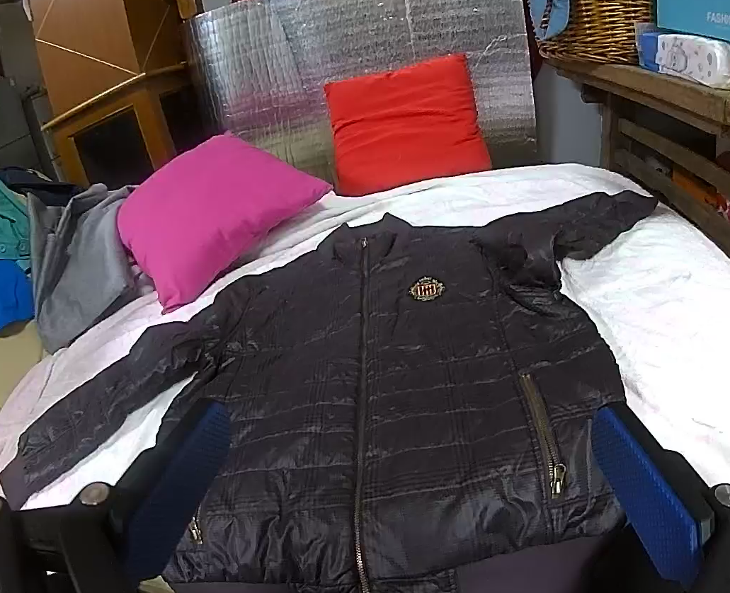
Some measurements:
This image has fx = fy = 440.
[request] Which is closer to the camera if you compare point column 437, row 279 and point column 281, row 83?
[reply] point column 437, row 279
[request] What's the camera's distance to point column 158, row 124, in cm?
[reply] 109.7
[request] Estimate the camera's range to point column 593, row 143. Give it in cm.
[reply] 123.9
[request] Point column 98, row 161 and point column 99, row 496: which of them is farther from the lens?
[reply] point column 98, row 161
